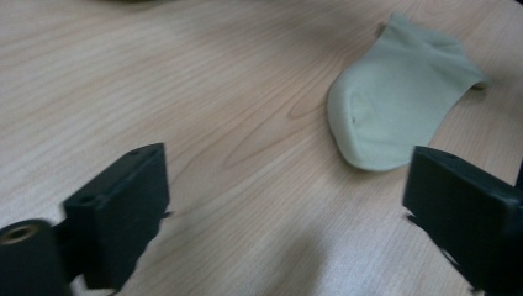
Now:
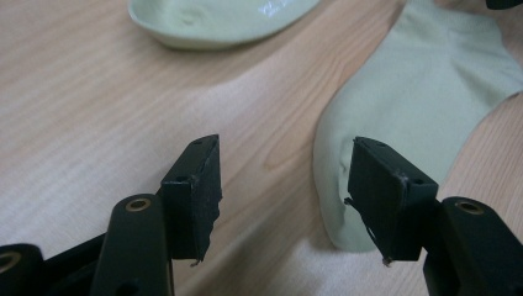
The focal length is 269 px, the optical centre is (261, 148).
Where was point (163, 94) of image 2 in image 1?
[205, 60]
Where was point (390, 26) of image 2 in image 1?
[377, 36]
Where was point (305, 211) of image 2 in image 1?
[323, 150]
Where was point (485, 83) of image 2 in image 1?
[455, 76]
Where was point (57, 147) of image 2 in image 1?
[119, 86]
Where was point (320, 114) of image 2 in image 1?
[329, 86]
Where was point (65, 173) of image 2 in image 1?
[126, 104]
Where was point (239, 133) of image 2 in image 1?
[267, 92]
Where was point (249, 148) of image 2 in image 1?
[275, 103]
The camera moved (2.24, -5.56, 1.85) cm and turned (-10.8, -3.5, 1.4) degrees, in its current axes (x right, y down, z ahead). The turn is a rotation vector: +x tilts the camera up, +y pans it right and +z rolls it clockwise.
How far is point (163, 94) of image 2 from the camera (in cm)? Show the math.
In image 1: (205, 60)
Lens distortion: small
Without the rotation = (205, 60) rotated by (10.8, 3.5, -1.4) degrees = (215, 2)
Parallax in y = 2 - 94 = -92 px
Pixels from centre = 2 - 148 = -146 px
Depth = (focal length * move down - pixels from centre * move ahead) / parallax = (269 * (-5.56) - (-146) * 1.85) / (-92) = (-1495.64 - (-270.1)) / (-92) = -1225.54 / (-92) = 13.3 cm
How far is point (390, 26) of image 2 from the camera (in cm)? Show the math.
In image 1: (377, 36)
Lens distortion: small
Without the rotation = (377, 36) rotated by (10.8, 3.5, -1.4) degrees = (407, -38)
Parallax in y = -38 - 26 = -64 px
Pixels from centre = -38 - 148 = -186 px
Depth = (focal length * move down - pixels from centre * move ahead) / parallax = (269 * (-5.56) - (-186) * 1.85) / (-64) = (-1495.64 - (-344.1)) / (-64) = -1151.54 / (-64) = 18.0 cm
